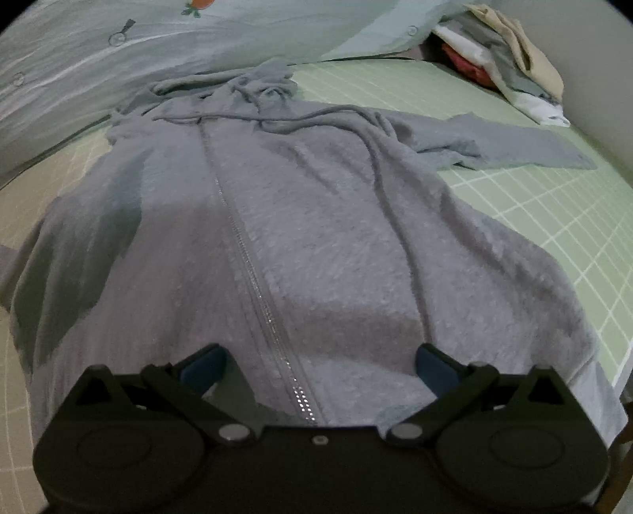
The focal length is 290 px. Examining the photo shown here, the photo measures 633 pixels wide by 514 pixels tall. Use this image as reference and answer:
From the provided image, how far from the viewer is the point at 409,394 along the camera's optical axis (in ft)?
0.432

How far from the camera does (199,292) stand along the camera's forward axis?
0.161 m

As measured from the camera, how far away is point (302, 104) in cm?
32.2

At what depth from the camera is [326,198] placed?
20.4 centimetres

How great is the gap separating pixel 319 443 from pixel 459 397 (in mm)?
39

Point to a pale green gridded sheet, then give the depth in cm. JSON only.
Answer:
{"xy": [554, 222], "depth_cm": 22.7}

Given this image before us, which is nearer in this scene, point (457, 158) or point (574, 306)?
point (574, 306)

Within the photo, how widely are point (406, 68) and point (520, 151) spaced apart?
33.3cm

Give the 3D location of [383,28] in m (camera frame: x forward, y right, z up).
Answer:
(0.435, 0.126, 0.495)

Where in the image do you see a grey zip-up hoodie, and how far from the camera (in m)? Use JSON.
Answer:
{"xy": [317, 237], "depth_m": 0.184}

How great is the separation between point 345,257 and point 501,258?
0.326ft

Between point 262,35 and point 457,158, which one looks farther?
point 262,35

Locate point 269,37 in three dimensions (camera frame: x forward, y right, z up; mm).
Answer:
(361, -80, 380)

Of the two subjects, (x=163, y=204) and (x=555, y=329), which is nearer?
(x=555, y=329)

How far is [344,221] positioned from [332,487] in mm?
167

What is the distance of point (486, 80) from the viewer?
45.3 cm

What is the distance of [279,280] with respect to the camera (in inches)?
6.55

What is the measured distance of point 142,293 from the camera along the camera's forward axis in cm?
16.0

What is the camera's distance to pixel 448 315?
0.153m
